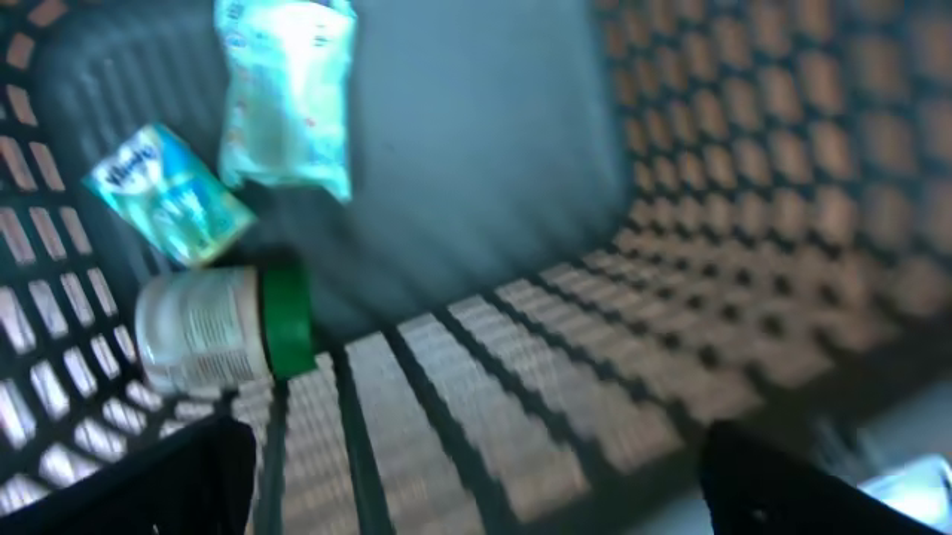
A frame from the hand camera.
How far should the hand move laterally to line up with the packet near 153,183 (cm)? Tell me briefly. Roughly 17.8 centimeters left for the packet near 153,183.
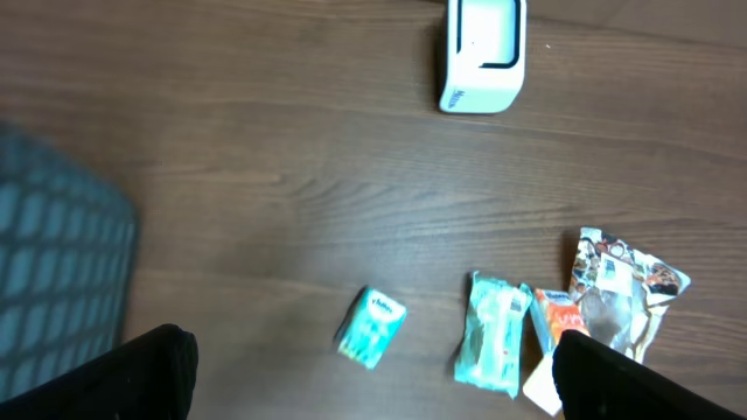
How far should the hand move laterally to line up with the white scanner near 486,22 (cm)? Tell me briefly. Roughly 12.1 centimeters right for the white scanner.
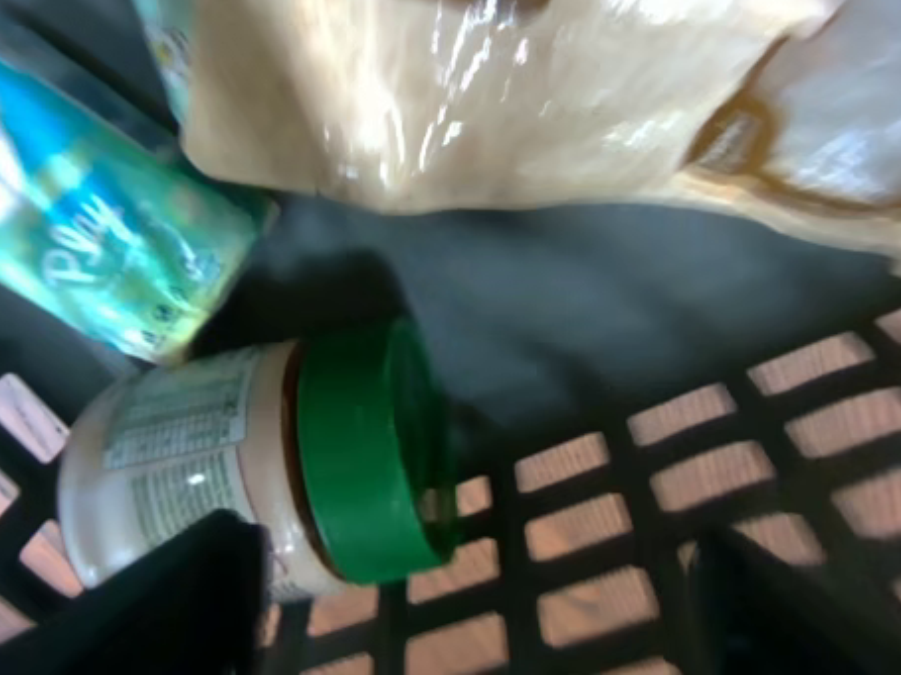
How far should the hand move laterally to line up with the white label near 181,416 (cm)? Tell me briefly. Roughly 6.8 centimeters left for the white label near 181,416.
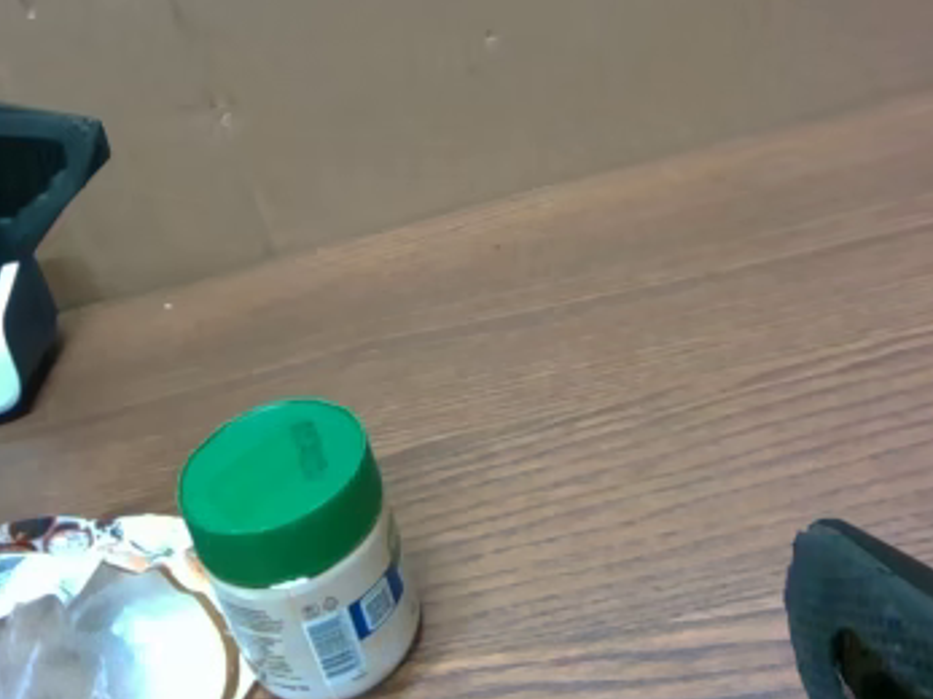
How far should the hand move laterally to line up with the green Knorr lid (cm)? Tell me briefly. Roughly 3.0 centimeters left for the green Knorr lid.
